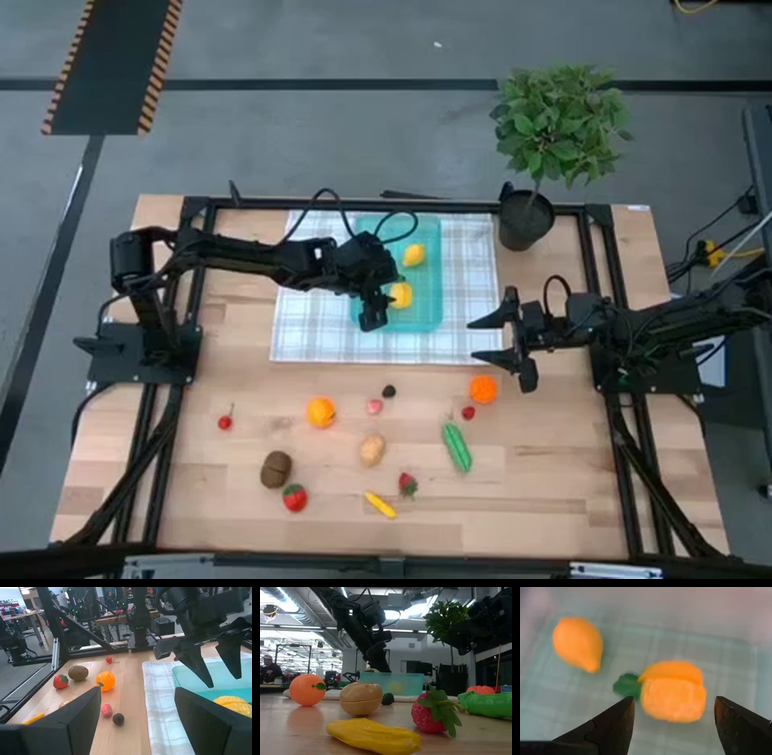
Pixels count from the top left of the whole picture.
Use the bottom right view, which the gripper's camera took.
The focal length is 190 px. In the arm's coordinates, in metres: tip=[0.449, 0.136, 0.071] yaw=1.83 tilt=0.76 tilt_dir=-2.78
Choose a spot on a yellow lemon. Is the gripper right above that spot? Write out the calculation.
Yellow lemon: at (578, 643)
Where the gripper would land: (677, 716)
Error right in the image: about -0.084 m
Error up in the image: about 0.064 m
Image right, in the arm's axes = (cos(yaw), sin(yaw)) = (cos(1.83), sin(1.83)) = (-0.256, 0.967)
Image up, in the arm's axes = (-sin(yaw), cos(yaw)) = (-0.967, -0.256)
Move = error right * image right + error up * image up = -0.084 * (-0.256, 0.967) + 0.064 * (-0.967, -0.256) = (-0.040, -0.098) m
Target = tip + move = (0.449, 0.136) + (-0.040, -0.098) = (0.409, 0.038) m
Length of the move = sqrt((-0.040)^2 + (-0.098)^2) = 0.106 m
Lined up (within 0.02 m)? 0.106 >= 0.02, so no
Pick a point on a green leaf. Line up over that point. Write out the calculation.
Green leaf: at (627, 686)
Where the gripper would land: (677, 716)
Error right in the image: about -0.040 m
Error up in the image: about 0.027 m
Image right, in the arm's axes = (cos(yaw), sin(yaw)) = (cos(1.83), sin(1.83)) = (-0.256, 0.967)
Image up, in the arm's axes = (-sin(yaw), cos(yaw)) = (-0.967, -0.256)
Move = error right * image right + error up * image up = -0.040 * (-0.256, 0.967) + 0.027 * (-0.967, -0.256) = (-0.016, -0.046) m
Target = tip + move = (0.449, 0.136) + (-0.016, -0.046) = (0.433, 0.090) m
Length of the move = sqrt((-0.016)^2 + (-0.046)^2) = 0.049 m
Already lined up (within 0.02 m)? 0.049 >= 0.02, so no
